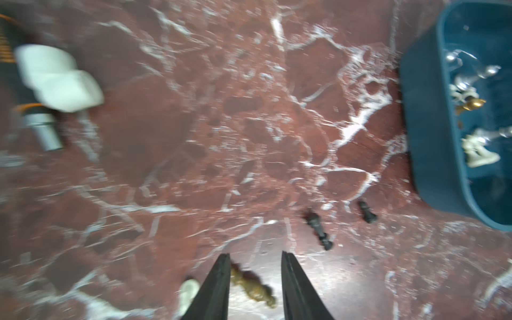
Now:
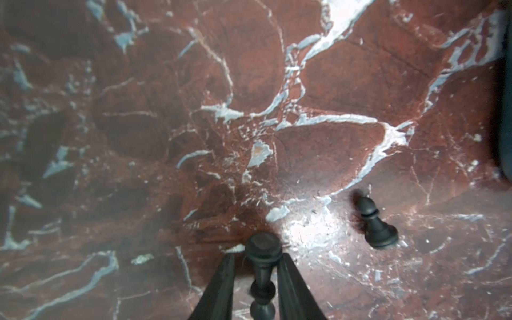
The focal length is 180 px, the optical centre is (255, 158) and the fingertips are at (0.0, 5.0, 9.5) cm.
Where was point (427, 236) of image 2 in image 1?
[393, 225]
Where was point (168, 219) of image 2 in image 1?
[284, 204]
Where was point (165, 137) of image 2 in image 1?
[285, 171]
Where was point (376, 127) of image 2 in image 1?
[364, 173]
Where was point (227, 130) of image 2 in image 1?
[308, 170]
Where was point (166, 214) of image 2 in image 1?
[283, 202]
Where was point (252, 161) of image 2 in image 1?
[317, 183]
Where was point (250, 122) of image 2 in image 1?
[316, 168]
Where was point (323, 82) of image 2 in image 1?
[343, 155]
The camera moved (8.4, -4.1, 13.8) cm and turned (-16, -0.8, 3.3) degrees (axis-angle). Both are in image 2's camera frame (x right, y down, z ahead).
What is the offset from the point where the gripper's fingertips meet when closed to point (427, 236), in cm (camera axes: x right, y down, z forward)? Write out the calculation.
In image 1: (393, 225)
Lens distortion: small, but non-square pixels can throw off triangulation
Estimated depth ≈ 10.8 cm
Right of the camera ≈ 10.4 cm
Down from the camera ≈ 4.4 cm
From the fingertips = (right, down, depth) − fingertips = (10.4, 4.4, 10.8) − (0.0, 5.0, 9.5) = (10.4, -0.6, 1.3) cm
Between the fingers? no
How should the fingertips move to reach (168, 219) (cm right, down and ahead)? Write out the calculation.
In image 1: (284, 204)
Lens distortion: small
With the camera's turn undone = (284, 204) rotated by (16, 0.8, -3.3) degrees = (287, 151)
Parallax in x = 287 − 168 = 119 px
Pixels from centre = 287 − 255 = 32 px
Depth = (focal length × move right − pixels from centre × move ahead) ÷ parallax = (180 × 8.4 − 32 × 13.8) ÷ 119 = (1512 − 441.6) ÷ 119 = 1070.4 ÷ 119 = 9.0 cm
Right of the camera ≈ -4.4 cm
Down from the camera ≈ 2.9 cm
From the fingertips = (right, down, depth) − fingertips = (-4.4, 2.9, 9.0) − (0.0, 5.0, 9.5) = (-4.4, -2.1, -0.5) cm
Between the fingers? no
